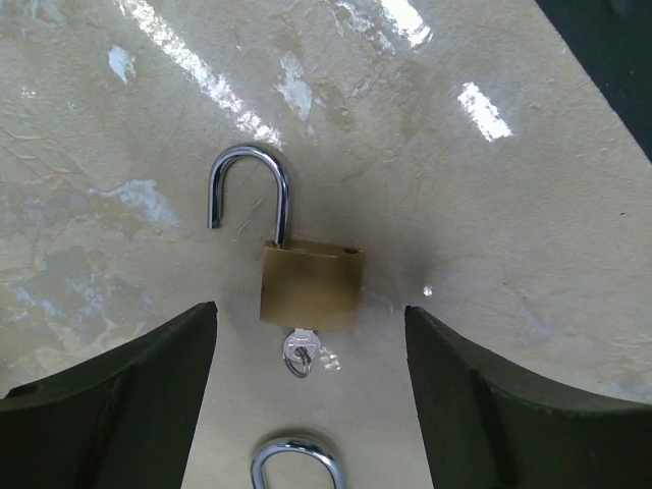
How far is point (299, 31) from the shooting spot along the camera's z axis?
0.415 feet

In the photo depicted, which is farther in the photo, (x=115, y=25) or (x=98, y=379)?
(x=115, y=25)

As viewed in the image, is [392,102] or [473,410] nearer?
[473,410]

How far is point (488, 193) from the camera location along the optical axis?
0.144 metres

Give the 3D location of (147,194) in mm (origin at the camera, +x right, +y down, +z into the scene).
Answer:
(-68, -20, 146)

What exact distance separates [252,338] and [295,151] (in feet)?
0.263

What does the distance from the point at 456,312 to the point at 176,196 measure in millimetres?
118

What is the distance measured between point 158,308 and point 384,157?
109 mm

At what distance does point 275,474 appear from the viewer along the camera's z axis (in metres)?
0.195

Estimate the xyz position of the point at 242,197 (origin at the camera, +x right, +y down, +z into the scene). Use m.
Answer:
(-0.033, -0.019, 0.146)

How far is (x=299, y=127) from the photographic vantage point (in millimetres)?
137

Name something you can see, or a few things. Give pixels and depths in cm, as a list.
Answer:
- key [299, 351]: 16.8 cm
- padlock [311, 287]: 14.4 cm

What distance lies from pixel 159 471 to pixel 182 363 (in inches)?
1.05

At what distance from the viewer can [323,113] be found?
135mm

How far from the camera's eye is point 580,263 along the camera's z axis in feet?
0.504

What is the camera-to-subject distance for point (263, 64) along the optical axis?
0.130 metres

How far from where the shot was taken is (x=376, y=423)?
0.598 ft
